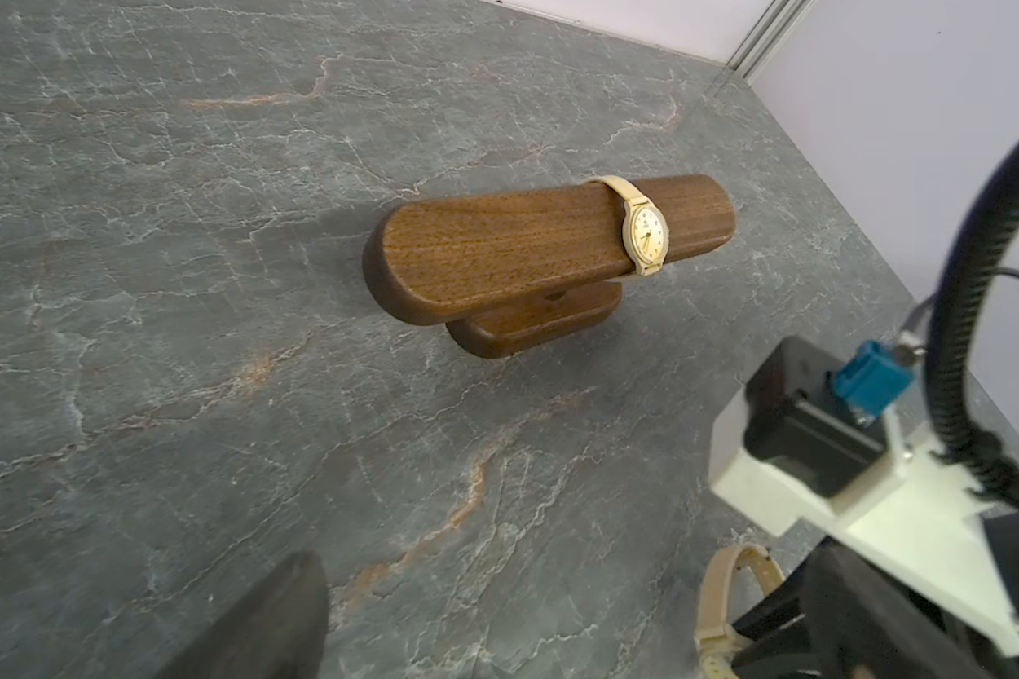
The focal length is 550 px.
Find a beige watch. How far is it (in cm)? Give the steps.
Pixel: (644, 231)
Opposite edges: (615, 176), (661, 267)
Apparent size = √((661 - 615)² + (267 - 176)²) = 102 px
Real size ≈ 5.4 cm
Distance = focal length × real size / apparent size = 550 × 5.4 / 102 = 29.1 cm
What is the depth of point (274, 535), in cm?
21.8
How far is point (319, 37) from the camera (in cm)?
40.6
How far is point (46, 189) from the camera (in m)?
0.25
